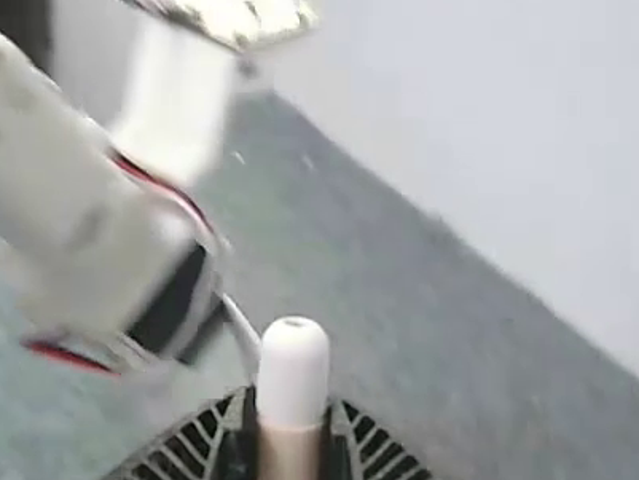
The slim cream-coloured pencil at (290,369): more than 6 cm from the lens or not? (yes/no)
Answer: yes
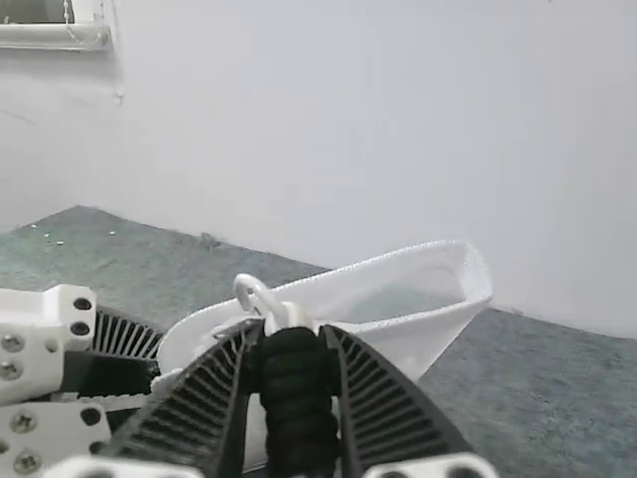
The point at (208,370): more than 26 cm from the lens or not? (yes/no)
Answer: no
